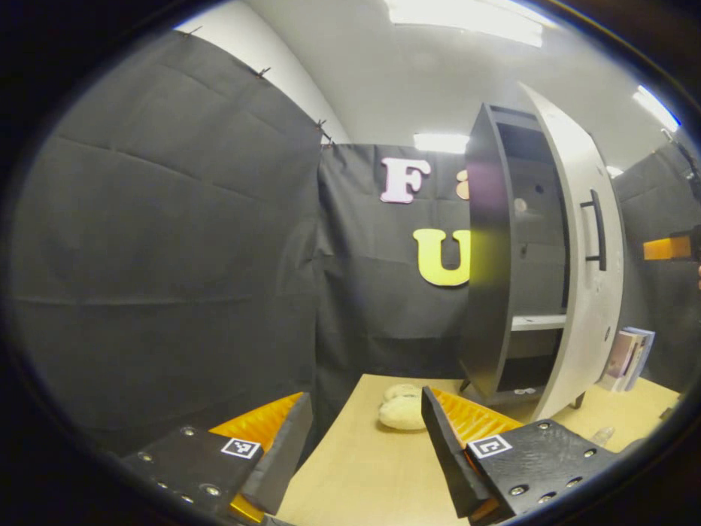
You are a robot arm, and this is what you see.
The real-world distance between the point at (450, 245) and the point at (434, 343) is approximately 64 cm.
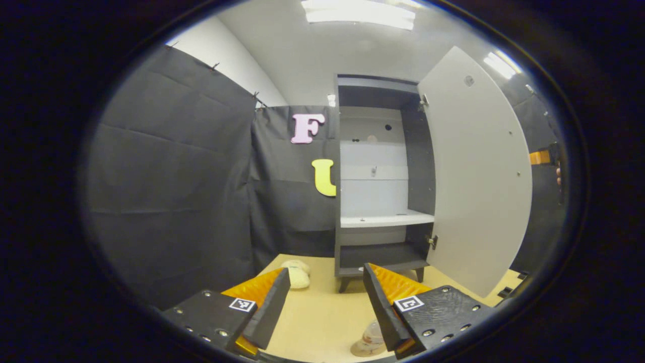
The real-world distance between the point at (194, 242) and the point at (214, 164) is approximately 70 cm.
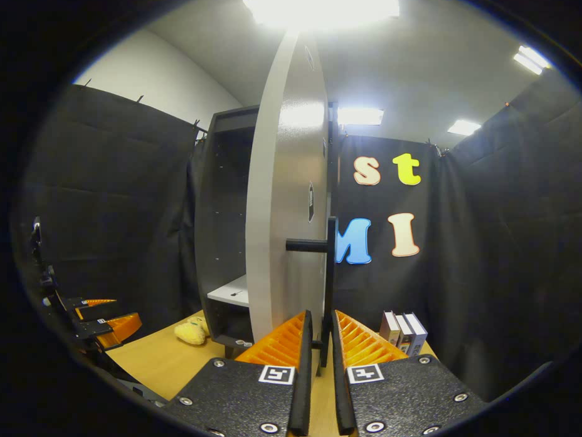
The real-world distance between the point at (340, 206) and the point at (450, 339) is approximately 106 cm.
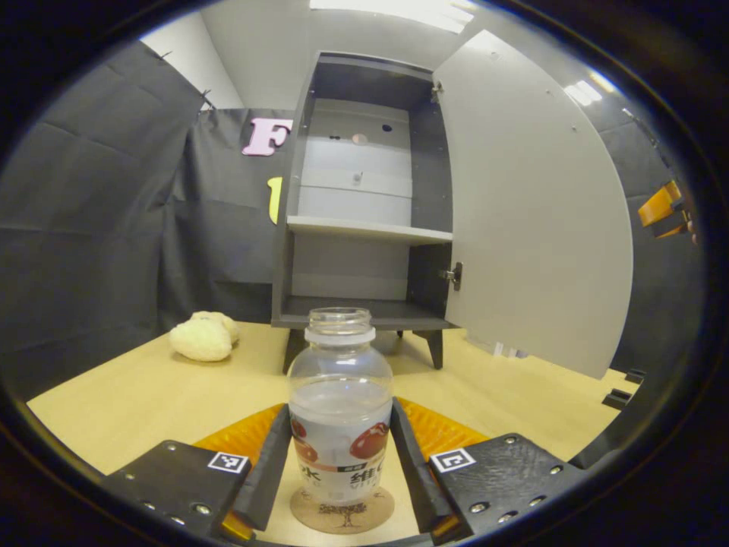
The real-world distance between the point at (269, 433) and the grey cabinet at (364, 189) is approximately 35 cm.
